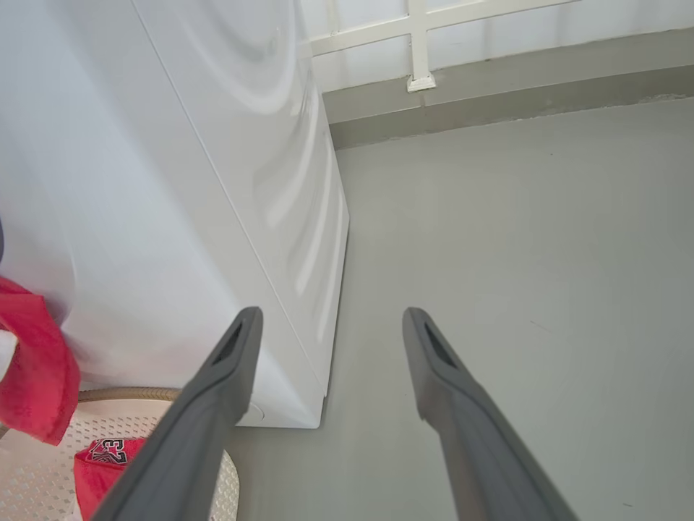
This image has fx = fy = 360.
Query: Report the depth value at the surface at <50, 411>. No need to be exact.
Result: The camera is 30 centimeters from the surface at <50, 411>.
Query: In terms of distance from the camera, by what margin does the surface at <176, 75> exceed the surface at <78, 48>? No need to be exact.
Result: 6 centimeters, approximately.
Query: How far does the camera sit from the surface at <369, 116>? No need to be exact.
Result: Its depth is about 91 centimeters.
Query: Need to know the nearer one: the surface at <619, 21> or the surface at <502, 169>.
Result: It's the surface at <502, 169>.
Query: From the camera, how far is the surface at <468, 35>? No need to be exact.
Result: It's 98 centimeters away.
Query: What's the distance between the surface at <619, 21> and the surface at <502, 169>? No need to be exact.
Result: Roughly 62 centimeters in a straight line.
